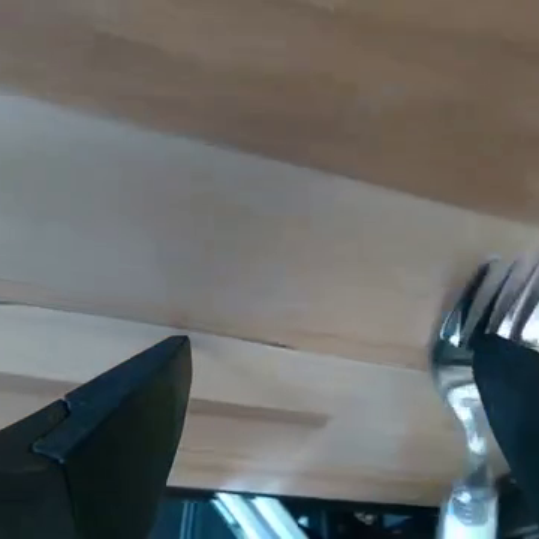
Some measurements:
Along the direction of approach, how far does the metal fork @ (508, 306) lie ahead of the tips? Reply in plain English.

The metal fork @ (508, 306) lies ahead of the gripper tips, along the gripper axis, by 1.1 centimetres.

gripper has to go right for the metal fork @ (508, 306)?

Yes.

